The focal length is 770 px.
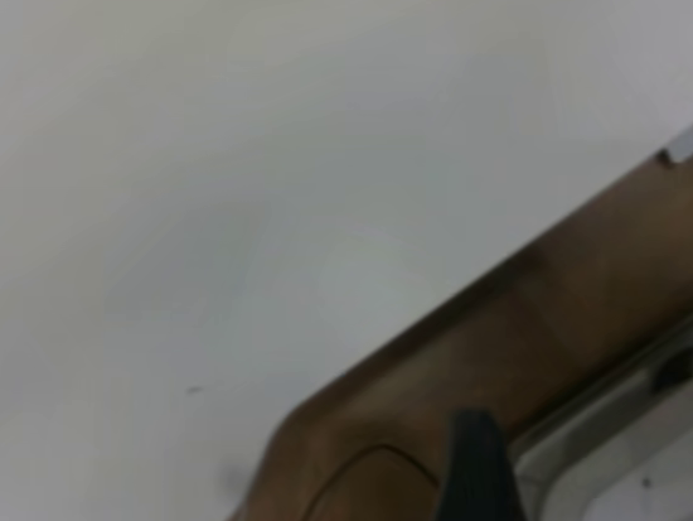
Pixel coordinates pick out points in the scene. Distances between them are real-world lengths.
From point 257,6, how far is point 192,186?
0.10m

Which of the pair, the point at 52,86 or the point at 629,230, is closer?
the point at 52,86

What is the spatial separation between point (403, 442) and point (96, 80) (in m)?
0.90

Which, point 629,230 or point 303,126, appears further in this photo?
point 629,230

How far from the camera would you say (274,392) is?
0.35m

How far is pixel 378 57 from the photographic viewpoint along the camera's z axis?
38.7 cm

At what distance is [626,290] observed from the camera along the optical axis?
1.24 metres

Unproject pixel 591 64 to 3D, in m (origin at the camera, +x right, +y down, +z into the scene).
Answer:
(0.122, -0.098, 0.391)

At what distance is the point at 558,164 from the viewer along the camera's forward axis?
1.242 feet

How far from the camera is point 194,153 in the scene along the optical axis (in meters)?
0.38

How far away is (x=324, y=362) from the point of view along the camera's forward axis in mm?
355

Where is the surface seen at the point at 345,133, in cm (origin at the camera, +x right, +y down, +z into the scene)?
(0.0, -6.2, 37.9)

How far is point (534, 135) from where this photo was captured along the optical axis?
1.252 ft

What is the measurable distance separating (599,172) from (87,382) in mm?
261

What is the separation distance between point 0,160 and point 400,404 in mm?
898

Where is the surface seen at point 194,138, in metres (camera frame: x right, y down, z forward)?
(-0.073, -0.059, 0.377)

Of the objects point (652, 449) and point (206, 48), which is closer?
point (206, 48)

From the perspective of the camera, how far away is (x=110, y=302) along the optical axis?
1.180ft

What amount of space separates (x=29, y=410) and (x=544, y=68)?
0.964ft

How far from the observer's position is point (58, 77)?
0.38 meters

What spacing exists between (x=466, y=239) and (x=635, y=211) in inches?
38.81
